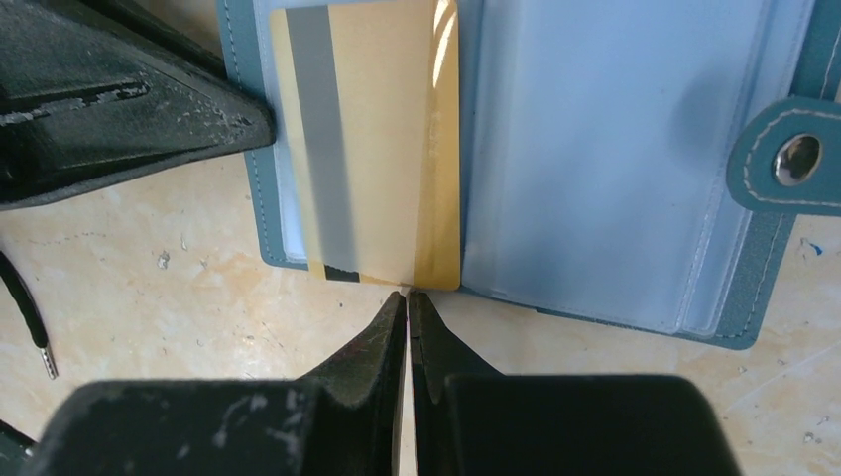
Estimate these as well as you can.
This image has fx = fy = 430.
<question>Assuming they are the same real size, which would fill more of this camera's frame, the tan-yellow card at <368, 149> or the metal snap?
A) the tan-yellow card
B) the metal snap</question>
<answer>B</answer>
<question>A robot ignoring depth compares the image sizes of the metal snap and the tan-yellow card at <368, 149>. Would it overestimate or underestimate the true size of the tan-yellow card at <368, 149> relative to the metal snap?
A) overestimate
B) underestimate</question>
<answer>B</answer>
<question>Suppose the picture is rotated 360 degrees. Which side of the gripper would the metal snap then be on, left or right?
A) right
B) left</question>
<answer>A</answer>
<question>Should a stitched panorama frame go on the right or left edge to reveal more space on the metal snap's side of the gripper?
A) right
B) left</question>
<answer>A</answer>
